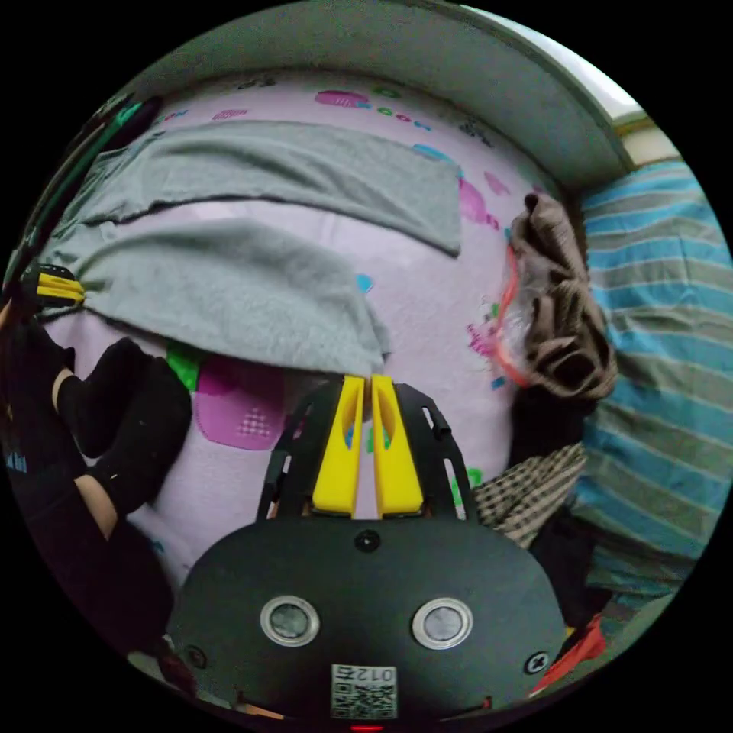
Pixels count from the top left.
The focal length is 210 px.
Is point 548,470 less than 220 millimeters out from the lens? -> Nope.
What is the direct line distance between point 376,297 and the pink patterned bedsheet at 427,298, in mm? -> 94
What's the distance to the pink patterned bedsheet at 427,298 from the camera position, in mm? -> 344
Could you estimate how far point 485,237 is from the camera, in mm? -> 375
